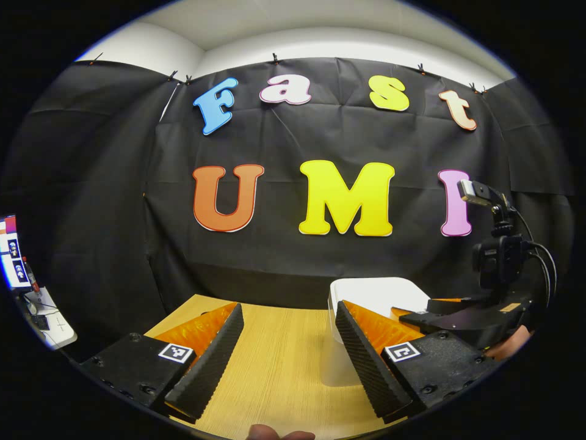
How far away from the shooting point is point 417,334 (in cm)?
7.4

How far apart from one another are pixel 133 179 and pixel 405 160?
4.036 feet

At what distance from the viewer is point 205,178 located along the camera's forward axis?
79.1cm

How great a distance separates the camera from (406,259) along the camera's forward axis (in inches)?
28.38

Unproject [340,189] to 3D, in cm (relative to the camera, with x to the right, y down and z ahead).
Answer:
(19.3, -14.1, 77.4)

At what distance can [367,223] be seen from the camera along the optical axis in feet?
2.487

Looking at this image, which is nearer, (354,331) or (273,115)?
(354,331)

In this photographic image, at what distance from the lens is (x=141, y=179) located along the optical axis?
0.705 metres

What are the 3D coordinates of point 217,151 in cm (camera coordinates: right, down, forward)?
(-34.2, -35.1, 79.4)

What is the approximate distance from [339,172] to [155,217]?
86.0 cm

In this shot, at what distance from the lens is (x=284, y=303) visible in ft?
2.680

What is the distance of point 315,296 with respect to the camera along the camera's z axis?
0.805 m

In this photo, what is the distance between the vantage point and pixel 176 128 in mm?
764

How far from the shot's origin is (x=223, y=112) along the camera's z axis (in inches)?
30.77

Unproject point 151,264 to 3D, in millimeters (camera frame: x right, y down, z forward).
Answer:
(-698, 246, 754)

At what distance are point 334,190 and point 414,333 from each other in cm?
73.8

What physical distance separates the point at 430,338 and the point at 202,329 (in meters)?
0.124

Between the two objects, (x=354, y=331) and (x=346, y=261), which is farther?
(x=346, y=261)

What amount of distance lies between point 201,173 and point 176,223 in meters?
0.280

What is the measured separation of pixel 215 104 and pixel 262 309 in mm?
1148

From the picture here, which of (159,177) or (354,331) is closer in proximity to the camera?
(354,331)
